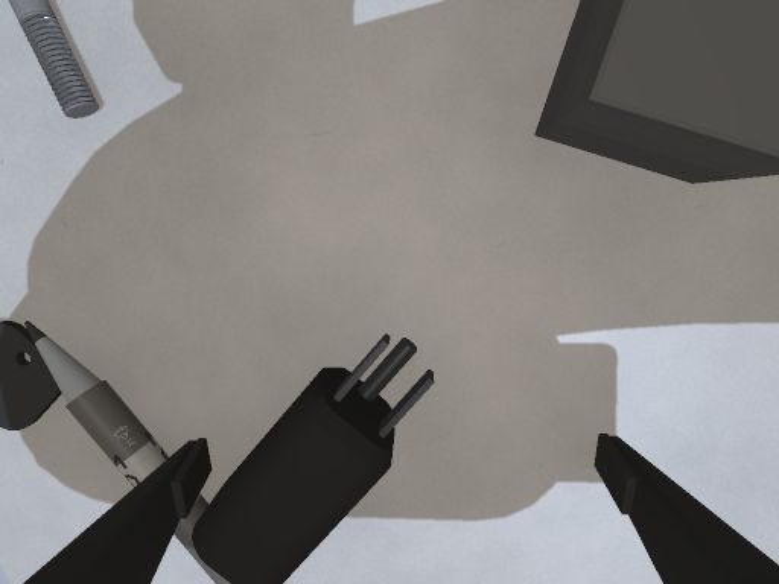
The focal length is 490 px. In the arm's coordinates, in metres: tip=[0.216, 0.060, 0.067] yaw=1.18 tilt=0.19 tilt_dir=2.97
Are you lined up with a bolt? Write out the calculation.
Bolt: at (55, 57)
Going straight down, the gripper lands at: (401, 444)
Gap right in the image ≈ -0.078 m
Gap up in the image ≈ 0.100 m
Image right, in the arm's axes = (cos(yaw), sin(yaw)) = (cos(1.18), sin(1.18)) = (0.381, 0.925)
Image up, in the arm's axes = (-sin(yaw), cos(yaw)) = (-0.925, 0.381)
Move = gap right × image right + gap up × image up = -0.078 × (0.381, 0.925) + 0.100 × (-0.925, 0.381) = (-0.122, -0.034) m
Target = tip + move = (0.216, 0.060) + (-0.122, -0.034) = (0.094, 0.026) m
Distance to move = √((-0.122)² + (-0.034)²) = 0.127 m
Lined up (within 0.02 m)? 0.127 ≥ 0.02, so no
